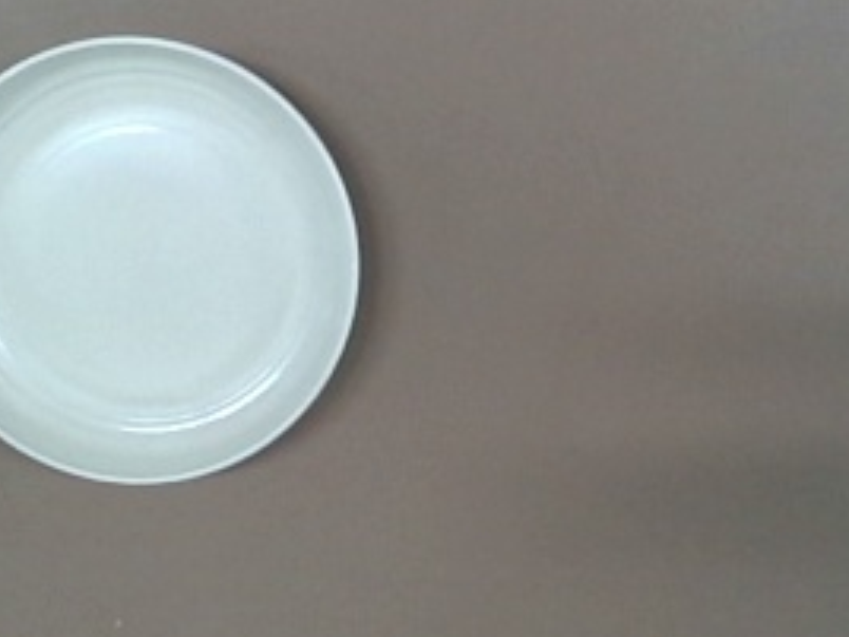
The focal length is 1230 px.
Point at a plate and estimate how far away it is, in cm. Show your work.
Location: (128, 229)
Opposite edges: (133, 39), (133, 483)
Span in pixels = 483 - 39 = 444 px
Real span ≈ 19.9 cm
Depth = focal length * real span / span in pixels = 1230 * 19.9 / 444 = 55.1 cm
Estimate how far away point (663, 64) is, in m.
0.544
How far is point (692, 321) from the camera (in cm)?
56.1
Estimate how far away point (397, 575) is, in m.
0.581
